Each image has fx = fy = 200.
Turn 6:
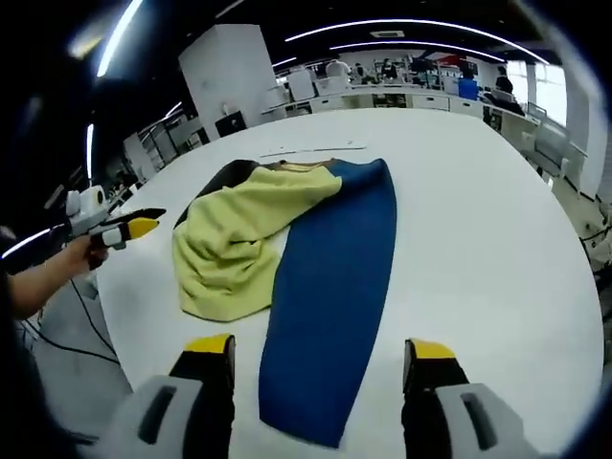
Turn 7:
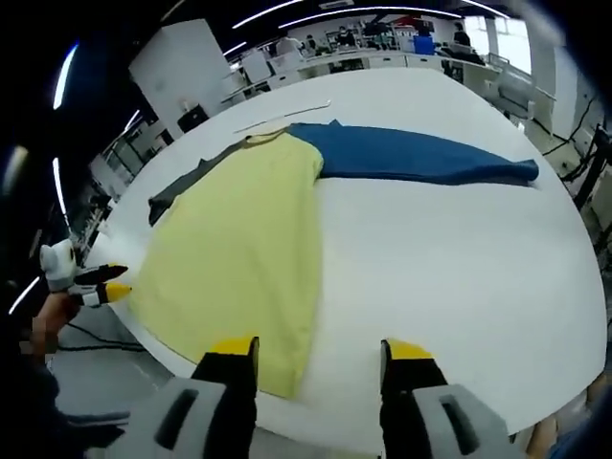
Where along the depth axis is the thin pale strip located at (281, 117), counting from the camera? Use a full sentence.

From the lens, the thin pale strip located at (281, 117) is about 483 mm away.

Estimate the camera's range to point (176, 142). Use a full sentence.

Seen from the camera, point (176, 142) lies at a depth of 1150 mm.

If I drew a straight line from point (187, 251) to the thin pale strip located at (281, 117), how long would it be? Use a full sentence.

Point (187, 251) and the thin pale strip located at (281, 117) sit about 419 mm from each other.

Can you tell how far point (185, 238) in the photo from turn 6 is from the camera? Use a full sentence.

Measured from the camera, point (185, 238) in the photo from turn 6 is 223 mm away.

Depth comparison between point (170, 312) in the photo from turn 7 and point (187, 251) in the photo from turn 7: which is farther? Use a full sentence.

In terms of distance to the camera, between point (170, 312) in the photo from turn 7 and point (187, 251) in the photo from turn 7 the larger belongs to point (187, 251) in the photo from turn 7.

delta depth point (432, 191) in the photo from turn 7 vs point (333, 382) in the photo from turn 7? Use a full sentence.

Behind point (333, 382) in the photo from turn 7, at a greater camera distance, sits point (432, 191) in the photo from turn 7, by 72 mm.

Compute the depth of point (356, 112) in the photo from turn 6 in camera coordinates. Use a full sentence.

The depth of point (356, 112) in the photo from turn 6 is 779 mm.

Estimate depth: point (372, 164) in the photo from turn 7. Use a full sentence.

The range from the camera to point (372, 164) in the photo from turn 7 is 231 mm.

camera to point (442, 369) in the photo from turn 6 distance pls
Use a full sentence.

Point (442, 369) in the photo from turn 6 appears at a camera distance of 57 mm.

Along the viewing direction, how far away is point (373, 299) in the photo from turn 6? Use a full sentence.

From the lens, point (373, 299) in the photo from turn 6 is about 153 mm away.

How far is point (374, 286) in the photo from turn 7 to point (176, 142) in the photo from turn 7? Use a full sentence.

Going straight from point (374, 286) in the photo from turn 7 to point (176, 142) in the photo from turn 7 covers 1575 mm.

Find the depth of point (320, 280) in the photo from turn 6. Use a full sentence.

Relative to the camera, point (320, 280) in the photo from turn 6 sits at a depth of 180 mm.

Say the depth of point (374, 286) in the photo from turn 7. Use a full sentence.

From the lens, point (374, 286) in the photo from turn 7 is about 144 mm away.

